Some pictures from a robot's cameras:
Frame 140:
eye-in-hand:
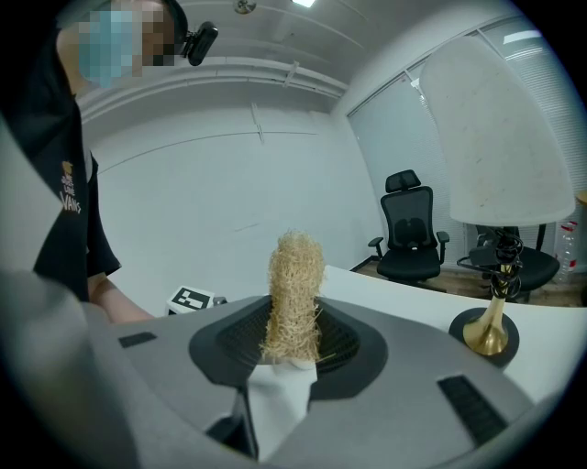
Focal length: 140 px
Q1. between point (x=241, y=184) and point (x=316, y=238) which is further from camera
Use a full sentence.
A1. In this photo, of point (x=241, y=184) and point (x=316, y=238), the more distant one is point (x=316, y=238).

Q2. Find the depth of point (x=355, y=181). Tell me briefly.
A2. The z-distance from the camera to point (x=355, y=181) is 2.04 m.

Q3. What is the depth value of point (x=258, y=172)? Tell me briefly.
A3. The camera is separated from point (x=258, y=172) by 1.46 m.

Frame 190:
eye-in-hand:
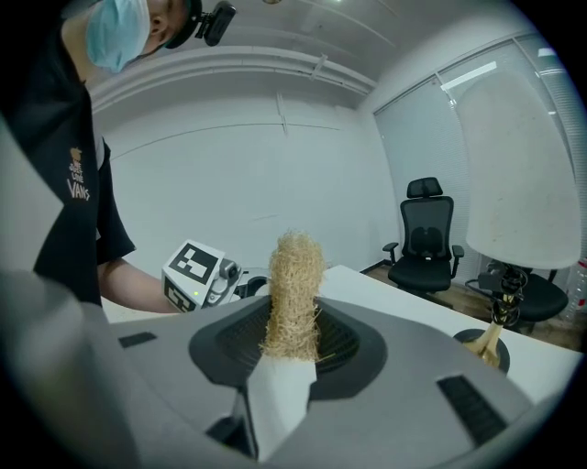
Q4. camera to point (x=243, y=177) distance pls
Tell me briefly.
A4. From the lens, point (x=243, y=177) is about 1.35 m away.

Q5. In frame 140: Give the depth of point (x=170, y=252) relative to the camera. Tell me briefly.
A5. Measured from the camera, point (x=170, y=252) is 1.07 m away.

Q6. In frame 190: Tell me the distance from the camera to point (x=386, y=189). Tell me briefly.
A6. By my estimate, point (x=386, y=189) is 1.79 m from the camera.

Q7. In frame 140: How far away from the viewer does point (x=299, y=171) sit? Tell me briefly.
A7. Looking through the camera, point (x=299, y=171) is about 1.66 m away.

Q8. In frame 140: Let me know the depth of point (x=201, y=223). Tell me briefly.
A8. From the lens, point (x=201, y=223) is about 1.21 m away.

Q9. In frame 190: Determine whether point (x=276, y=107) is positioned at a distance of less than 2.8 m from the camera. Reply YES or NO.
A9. YES.

